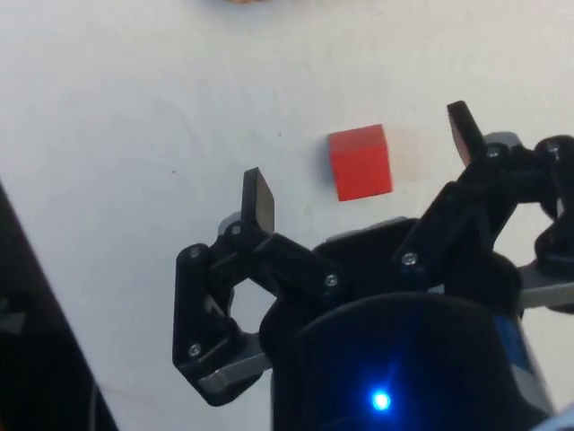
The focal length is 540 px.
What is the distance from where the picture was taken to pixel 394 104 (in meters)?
0.496

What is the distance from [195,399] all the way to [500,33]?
0.542m

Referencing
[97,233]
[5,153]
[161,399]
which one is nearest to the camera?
[5,153]

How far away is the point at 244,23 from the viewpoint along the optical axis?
468 mm

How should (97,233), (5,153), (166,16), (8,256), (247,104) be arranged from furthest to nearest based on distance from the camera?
(8,256) > (97,233) > (5,153) > (247,104) > (166,16)

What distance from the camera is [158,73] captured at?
1.619 feet

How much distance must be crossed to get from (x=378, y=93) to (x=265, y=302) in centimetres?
26.3

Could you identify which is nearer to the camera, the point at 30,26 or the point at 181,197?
the point at 30,26

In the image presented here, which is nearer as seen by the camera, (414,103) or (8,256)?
(414,103)

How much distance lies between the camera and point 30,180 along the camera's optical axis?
21.87 inches

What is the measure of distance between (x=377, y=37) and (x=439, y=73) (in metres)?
0.063

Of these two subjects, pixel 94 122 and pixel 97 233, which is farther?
pixel 97 233

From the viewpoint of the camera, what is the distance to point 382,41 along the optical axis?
469mm

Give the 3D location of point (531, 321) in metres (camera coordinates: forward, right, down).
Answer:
(0.607, 0.267, 0.105)

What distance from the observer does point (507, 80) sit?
480 millimetres

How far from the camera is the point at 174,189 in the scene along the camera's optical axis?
552 millimetres

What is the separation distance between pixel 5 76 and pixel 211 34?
7.73 inches

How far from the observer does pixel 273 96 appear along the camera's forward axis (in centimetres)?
49.8

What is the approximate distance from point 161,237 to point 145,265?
0.141ft

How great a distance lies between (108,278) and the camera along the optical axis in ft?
2.011

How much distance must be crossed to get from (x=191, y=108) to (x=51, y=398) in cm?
129.3

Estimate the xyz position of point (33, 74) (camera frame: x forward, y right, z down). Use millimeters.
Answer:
(501, -232, -138)

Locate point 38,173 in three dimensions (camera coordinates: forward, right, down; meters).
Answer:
(0.551, -0.251, -0.052)
